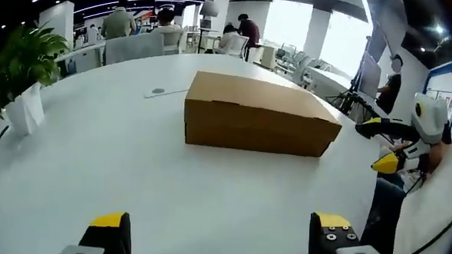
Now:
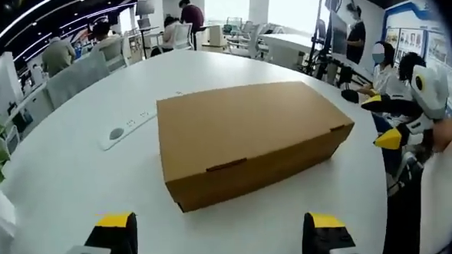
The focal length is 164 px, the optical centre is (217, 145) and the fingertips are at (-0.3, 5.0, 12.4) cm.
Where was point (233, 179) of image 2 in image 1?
[228, 120]
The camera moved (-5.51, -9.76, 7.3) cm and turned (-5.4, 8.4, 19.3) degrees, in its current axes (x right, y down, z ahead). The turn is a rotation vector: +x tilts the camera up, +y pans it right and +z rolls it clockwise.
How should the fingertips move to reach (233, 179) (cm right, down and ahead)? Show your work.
In image 1: (228, 120)
Lens distortion: small
With the camera's turn undone = (228, 120) rotated by (5.4, -8.4, -19.3) degrees = (193, 106)
Shift in y = 106 - 179 = -73 px
Pixels from centre = 106 - 145 = -39 px
Depth = (focal length · move down - pixels from centre · move ahead) / shift = (164 · (-9.76) - (-39) · 7.3) / (-73) = (-1600.64 - (-284.7)) / (-73) = -1315.94 / (-73) = 18.0 cm
Right of the camera = (x - centre x) · depth / focal length = (233 - 217) · 18.0 / 164 = 1.8 cm
Down from the camera = (y - centre y) · depth / focal length = (179 - 145) · 18.0 / 164 = 3.7 cm
Offset = (right, down, depth) - fingertips = (1.8, 3.7, 18.0) - (-0.3, 5.0, 12.4) = (2.1, -1.3, 5.6) cm
Between the fingers? no
